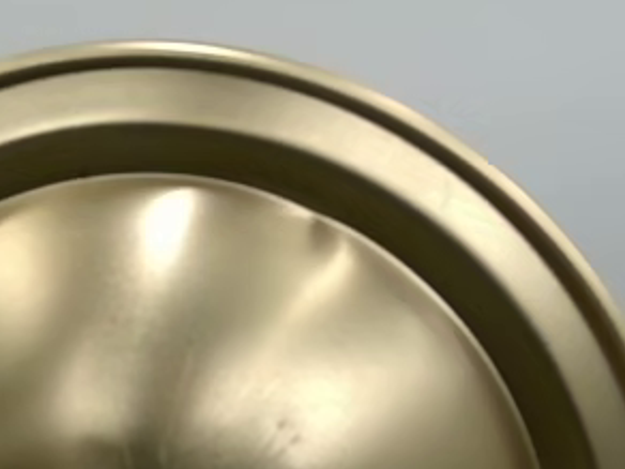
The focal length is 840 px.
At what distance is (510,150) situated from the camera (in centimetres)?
47.6

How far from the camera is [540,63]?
48.4 centimetres

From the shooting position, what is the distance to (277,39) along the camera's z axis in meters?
0.48

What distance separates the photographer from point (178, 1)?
0.48 metres

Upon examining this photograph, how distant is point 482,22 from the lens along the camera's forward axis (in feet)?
1.59

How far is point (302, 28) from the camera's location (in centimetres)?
48.1

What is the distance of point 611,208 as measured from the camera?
1.553ft
